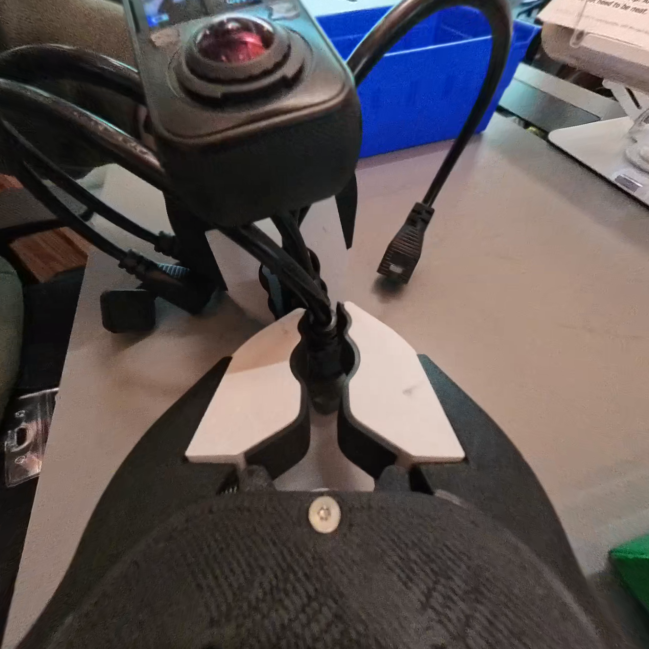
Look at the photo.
[request] which is deeper point [451, 631] or point [462, 161]
Options: point [462, 161] | point [451, 631]
[reply] point [462, 161]
[request] what depth is point [396, 410] at
Options: 10.5cm | 14.9cm | 5.3cm | 7.5cm
[reply] 7.5cm
[request] nearer the camera? point [556, 443] or point [129, 302]
Options: point [129, 302] | point [556, 443]
[reply] point [556, 443]
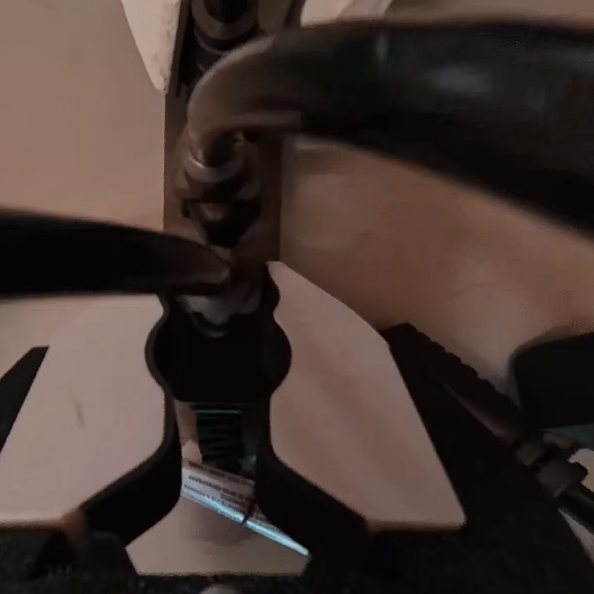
[request] which is deeper point [371, 435] or point [37, 304]
Options: point [371, 435] | point [37, 304]
[reply] point [37, 304]
[request] what depth is point [336, 63] at
Options: 0.4cm | 1.7cm | 0.8cm | 3.8cm
[reply] 3.8cm
[request] nearer the camera? point [283, 443] or point [152, 158]
Options: point [283, 443] | point [152, 158]
[reply] point [283, 443]
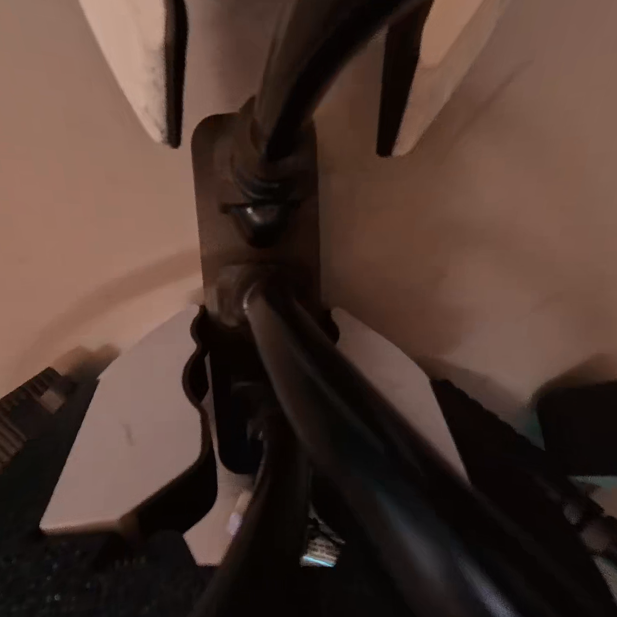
[request] which is deeper point [275, 239] or point [83, 50]
Options: point [83, 50] | point [275, 239]
[reply] point [83, 50]
[request] what depth is point [531, 213] at
Options: 15.3cm | 6.9cm | 4.6cm | 10.3cm
[reply] 15.3cm
[request] nearer the camera? point [470, 8] or point [482, 399]
Options: point [482, 399] | point [470, 8]
[reply] point [470, 8]
